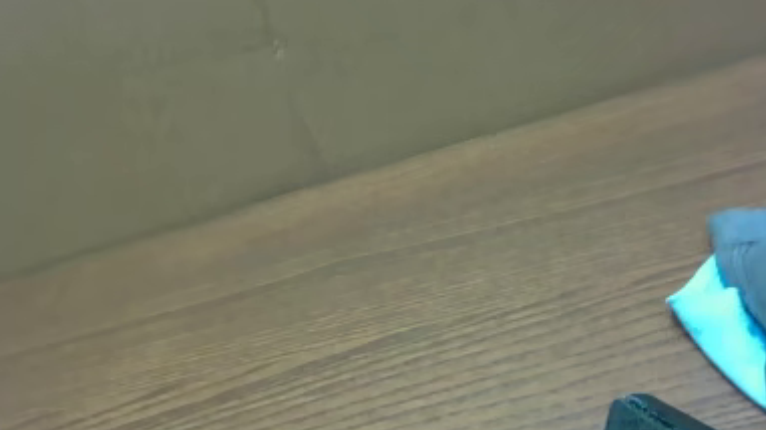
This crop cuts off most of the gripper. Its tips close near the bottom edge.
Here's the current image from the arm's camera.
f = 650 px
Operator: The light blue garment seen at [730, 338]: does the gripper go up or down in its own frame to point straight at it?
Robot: Down.
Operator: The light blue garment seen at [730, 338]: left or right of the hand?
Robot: Right.
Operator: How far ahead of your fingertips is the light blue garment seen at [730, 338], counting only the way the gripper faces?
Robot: Around 17.4 cm.
